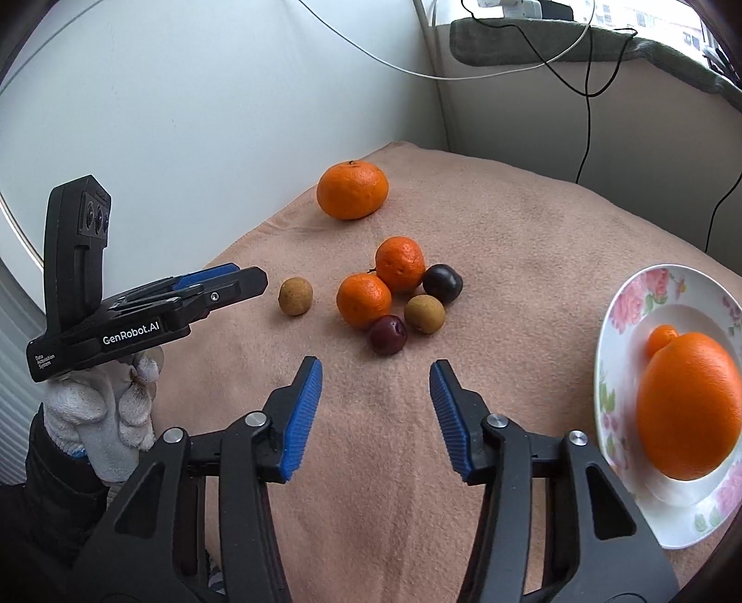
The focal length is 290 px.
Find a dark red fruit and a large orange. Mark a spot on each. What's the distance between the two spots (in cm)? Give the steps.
Dark red fruit: at (387, 336), depth: about 16.8 cm
Large orange: at (351, 189), depth: about 25.8 cm
Gap in the image plane: about 12.7 cm
Depth gap = 25.8 - 16.8 = 9.0 cm
Total distance = sqrt(gap in the image plane^2 + depth gap^2) = sqrt(12.7^2 + 9.0^2) = 15.6 cm
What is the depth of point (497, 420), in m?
0.074
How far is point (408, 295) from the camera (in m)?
0.202
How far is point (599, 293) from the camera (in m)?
0.153
